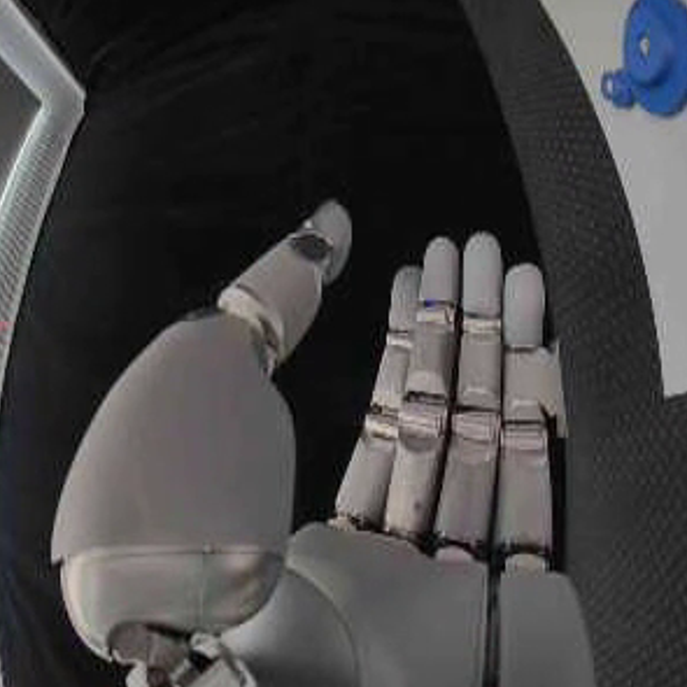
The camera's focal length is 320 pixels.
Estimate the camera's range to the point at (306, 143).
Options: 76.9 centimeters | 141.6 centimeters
76.9 centimeters
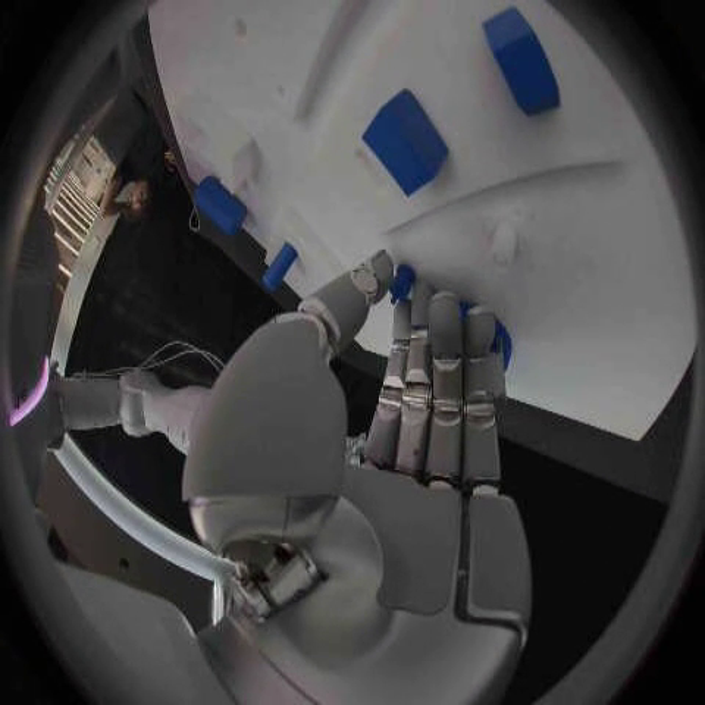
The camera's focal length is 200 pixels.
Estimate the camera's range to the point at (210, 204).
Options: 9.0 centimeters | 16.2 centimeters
16.2 centimeters
